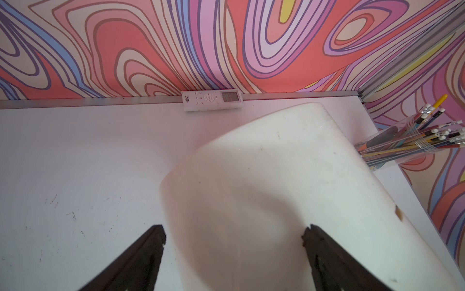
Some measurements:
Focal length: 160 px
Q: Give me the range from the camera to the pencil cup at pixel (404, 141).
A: Roughly 0.360 metres.
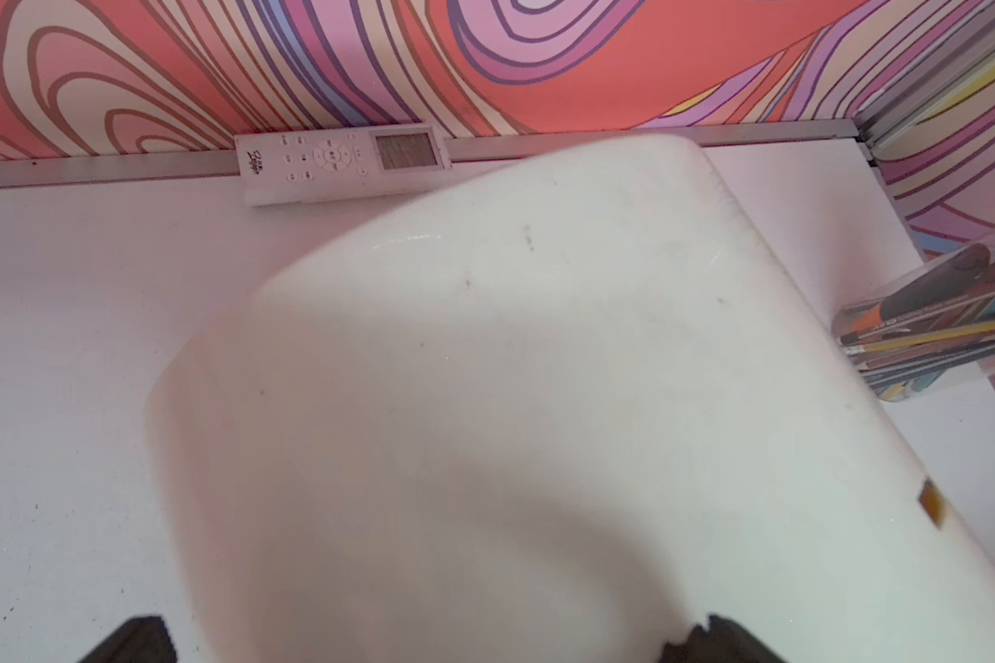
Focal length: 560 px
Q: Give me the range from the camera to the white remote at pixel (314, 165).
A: Roughly 0.394 metres.
